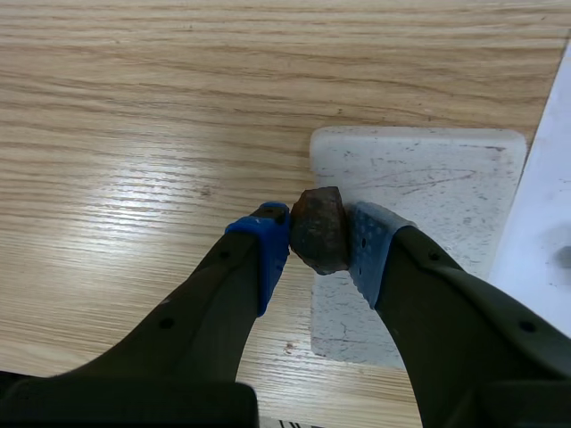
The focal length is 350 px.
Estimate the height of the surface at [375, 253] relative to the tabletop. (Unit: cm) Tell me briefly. It's 1.9 centimetres up.
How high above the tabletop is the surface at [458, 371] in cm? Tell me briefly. It's 5.7 centimetres up.
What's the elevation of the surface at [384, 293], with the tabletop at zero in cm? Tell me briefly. Its height is 2.3 centimetres.
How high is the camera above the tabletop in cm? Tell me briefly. The camera is at 11.8 centimetres.
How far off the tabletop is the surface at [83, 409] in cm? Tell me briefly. Its height is 9.5 centimetres.
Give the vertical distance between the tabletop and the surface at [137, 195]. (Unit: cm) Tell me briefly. It's 0.0 centimetres up.
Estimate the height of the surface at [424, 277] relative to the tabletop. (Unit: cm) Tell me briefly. It's 3.8 centimetres up.
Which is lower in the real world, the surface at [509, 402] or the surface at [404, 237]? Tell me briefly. It's the surface at [404, 237].
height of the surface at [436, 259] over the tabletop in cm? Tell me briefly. It's 3.0 centimetres up.
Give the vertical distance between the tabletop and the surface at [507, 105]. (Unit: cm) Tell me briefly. Its height is 0.0 centimetres.
